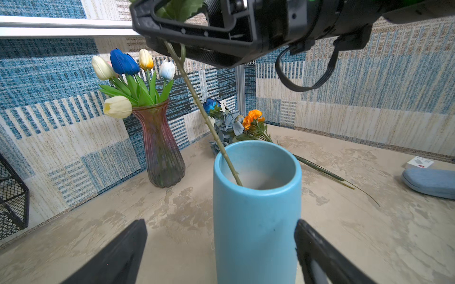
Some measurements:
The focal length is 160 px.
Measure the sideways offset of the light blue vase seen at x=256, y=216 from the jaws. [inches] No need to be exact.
1 right
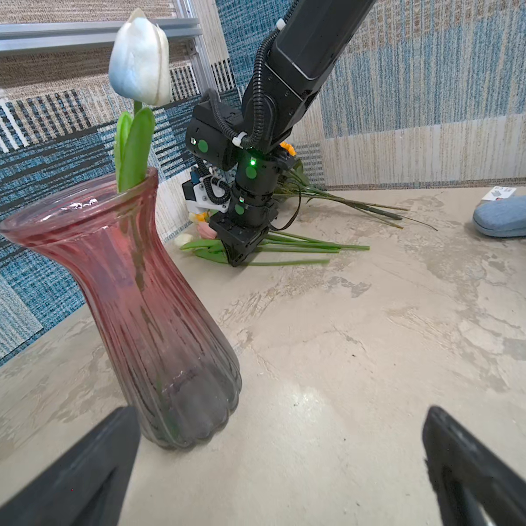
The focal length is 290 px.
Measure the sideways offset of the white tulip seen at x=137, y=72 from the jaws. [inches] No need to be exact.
3 left
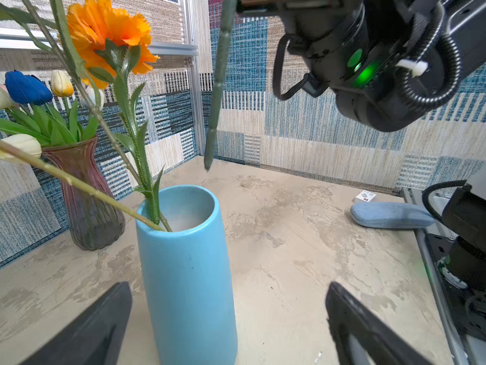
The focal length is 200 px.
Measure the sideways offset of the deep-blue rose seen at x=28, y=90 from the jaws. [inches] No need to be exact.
11 left
